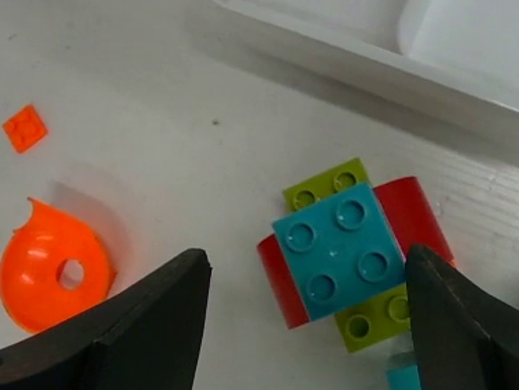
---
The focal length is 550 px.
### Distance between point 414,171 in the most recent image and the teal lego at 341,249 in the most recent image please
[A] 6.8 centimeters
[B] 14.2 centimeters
[A]

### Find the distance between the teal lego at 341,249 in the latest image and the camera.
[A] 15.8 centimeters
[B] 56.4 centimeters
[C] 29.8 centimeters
[A]

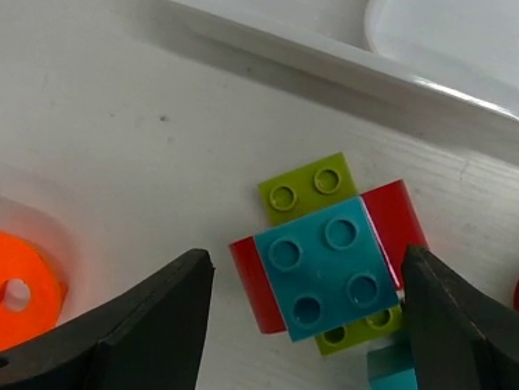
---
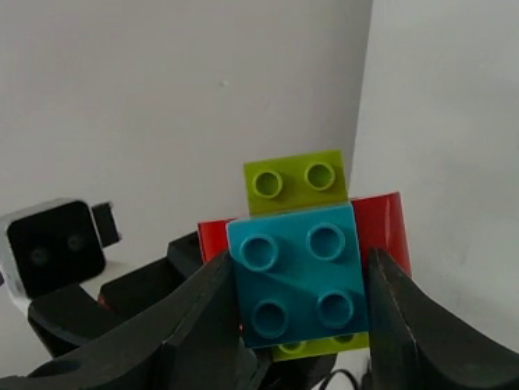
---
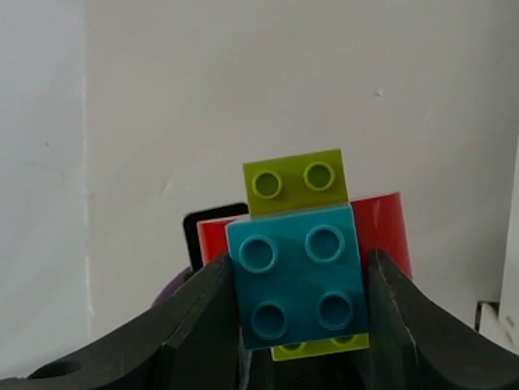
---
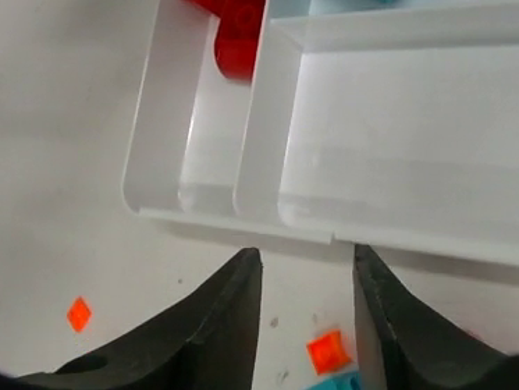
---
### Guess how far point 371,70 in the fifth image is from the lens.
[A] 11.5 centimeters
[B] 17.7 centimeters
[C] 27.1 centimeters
[C]

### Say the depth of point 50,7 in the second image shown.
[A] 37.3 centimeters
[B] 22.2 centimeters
[B]

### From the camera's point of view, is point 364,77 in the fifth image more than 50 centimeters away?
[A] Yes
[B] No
[B]

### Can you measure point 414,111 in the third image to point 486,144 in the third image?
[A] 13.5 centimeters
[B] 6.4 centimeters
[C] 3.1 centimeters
[A]

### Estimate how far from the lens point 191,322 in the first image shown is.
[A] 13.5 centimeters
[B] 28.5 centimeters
[A]

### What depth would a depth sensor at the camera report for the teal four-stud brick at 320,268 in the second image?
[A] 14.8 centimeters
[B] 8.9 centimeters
[A]

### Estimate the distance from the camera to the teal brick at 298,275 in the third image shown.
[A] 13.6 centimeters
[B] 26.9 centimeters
[A]

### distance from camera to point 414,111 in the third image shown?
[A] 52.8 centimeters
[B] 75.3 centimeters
[A]

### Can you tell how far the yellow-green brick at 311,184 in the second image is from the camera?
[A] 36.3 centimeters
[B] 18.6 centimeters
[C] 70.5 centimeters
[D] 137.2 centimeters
[B]

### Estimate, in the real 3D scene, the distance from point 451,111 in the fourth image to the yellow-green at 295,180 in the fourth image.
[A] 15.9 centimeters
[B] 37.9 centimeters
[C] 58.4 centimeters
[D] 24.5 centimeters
[C]

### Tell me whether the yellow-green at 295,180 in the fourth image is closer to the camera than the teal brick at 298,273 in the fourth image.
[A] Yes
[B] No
[B]

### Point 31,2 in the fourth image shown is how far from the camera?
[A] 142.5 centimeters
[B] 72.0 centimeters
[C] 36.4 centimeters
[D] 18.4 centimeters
[B]

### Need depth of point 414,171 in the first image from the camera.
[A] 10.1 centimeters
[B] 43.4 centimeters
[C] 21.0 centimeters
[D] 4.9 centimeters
[C]

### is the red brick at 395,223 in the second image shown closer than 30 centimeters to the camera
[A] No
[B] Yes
[B]

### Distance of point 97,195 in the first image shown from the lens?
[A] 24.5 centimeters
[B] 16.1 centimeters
[A]

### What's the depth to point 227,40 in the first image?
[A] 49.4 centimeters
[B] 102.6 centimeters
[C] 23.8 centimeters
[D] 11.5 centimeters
[C]

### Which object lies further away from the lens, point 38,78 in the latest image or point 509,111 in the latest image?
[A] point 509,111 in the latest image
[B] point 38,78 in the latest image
[B]

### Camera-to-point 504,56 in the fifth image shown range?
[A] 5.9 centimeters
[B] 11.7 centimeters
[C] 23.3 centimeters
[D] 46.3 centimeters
[C]

